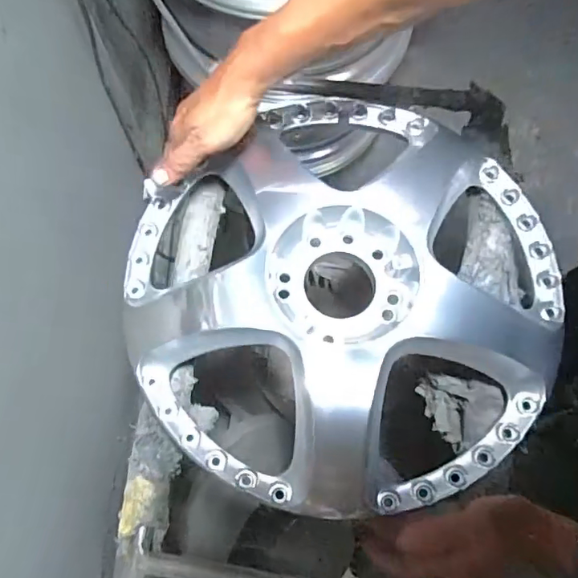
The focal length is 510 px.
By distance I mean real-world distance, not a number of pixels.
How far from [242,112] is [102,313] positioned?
0.552 meters

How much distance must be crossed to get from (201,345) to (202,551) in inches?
18.34

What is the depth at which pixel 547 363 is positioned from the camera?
48.0 cm

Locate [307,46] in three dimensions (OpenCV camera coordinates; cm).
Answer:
(1.5, -19.4, 41.6)

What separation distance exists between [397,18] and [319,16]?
5.8cm

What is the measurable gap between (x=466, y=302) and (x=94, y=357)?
0.675 metres

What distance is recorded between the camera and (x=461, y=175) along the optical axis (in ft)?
1.838

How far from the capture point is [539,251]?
53.2cm

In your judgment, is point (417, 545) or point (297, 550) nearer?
point (417, 545)

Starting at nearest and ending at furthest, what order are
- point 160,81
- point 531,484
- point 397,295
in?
1. point 397,295
2. point 531,484
3. point 160,81

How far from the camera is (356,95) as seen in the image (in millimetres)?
625

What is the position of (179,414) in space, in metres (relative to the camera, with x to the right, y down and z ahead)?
(-0.105, 0.120, 0.478)

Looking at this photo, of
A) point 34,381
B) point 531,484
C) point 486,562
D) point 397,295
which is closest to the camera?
point 486,562

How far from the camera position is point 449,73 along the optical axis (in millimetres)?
1351

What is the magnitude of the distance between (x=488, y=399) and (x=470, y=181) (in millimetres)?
230

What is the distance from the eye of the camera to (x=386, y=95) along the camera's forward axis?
627 mm

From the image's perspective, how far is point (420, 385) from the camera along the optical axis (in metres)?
0.583

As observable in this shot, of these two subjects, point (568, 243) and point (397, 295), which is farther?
point (568, 243)

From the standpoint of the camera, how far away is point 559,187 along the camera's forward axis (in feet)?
4.585

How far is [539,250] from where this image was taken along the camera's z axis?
0.532 meters

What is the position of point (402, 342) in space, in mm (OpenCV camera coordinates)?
(103, 49, 466)

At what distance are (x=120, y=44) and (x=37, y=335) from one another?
587 millimetres

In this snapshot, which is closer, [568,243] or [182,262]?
[182,262]
